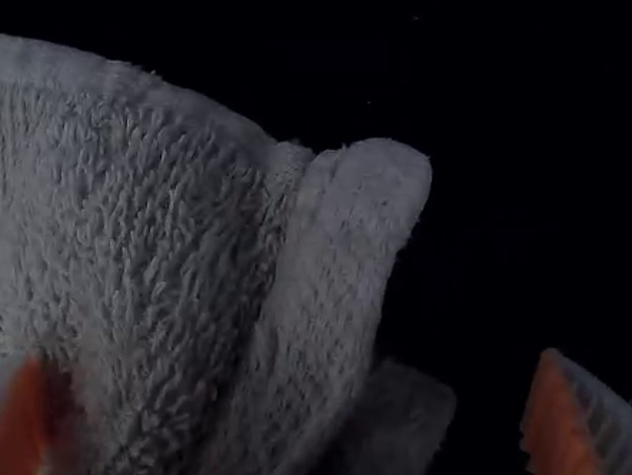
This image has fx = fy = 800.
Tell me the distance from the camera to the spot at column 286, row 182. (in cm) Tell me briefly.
Maybe 11.7 centimeters.

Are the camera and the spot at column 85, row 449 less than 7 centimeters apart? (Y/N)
N

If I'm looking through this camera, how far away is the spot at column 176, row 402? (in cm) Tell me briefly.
Approximately 11.0 centimeters.

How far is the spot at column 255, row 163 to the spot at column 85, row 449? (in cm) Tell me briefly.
About 5.1 centimeters apart.

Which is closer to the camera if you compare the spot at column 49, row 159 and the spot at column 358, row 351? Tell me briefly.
Pretty sure it's the spot at column 358, row 351.

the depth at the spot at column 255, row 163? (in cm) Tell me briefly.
Looks like 12.0 centimeters.

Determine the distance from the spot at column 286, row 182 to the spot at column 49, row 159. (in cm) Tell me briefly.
~4.0 centimeters

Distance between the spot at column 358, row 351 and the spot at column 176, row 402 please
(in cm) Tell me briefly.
My estimate is 2.8 centimeters.

